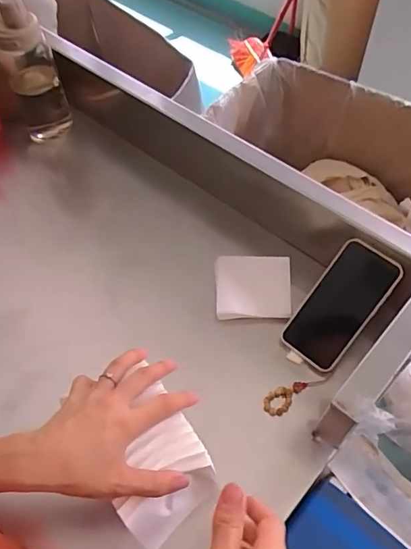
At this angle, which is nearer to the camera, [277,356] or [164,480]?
[164,480]

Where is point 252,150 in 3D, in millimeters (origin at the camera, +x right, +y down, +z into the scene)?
(63, -166, 642)

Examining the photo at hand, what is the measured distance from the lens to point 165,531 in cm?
45.8

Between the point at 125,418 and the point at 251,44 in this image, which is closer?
the point at 125,418

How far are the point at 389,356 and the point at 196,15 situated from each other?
260.8 cm

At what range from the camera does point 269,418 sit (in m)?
0.548

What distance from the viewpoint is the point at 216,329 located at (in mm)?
612

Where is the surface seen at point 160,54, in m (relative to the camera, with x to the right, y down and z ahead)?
(-0.132, -0.650, 1.424)

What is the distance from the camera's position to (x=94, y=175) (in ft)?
2.774

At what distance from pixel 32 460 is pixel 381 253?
43.1cm

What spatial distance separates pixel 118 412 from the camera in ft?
1.347

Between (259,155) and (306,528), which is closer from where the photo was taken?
(306,528)

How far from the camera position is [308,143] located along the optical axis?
111.7cm

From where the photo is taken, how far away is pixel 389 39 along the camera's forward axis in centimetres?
166.6

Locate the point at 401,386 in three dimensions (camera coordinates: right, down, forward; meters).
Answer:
(0.539, 0.309, 1.312)

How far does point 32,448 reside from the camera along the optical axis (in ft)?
1.226

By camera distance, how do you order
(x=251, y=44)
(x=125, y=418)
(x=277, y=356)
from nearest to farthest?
(x=125, y=418) → (x=277, y=356) → (x=251, y=44)

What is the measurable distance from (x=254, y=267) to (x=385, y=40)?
1.425m

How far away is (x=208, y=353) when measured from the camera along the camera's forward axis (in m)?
0.601

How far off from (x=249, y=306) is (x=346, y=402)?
0.196 meters

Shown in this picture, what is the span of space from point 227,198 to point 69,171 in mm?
294

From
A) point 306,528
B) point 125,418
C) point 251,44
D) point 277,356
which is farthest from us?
point 251,44

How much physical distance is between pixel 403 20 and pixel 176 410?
1.624 meters
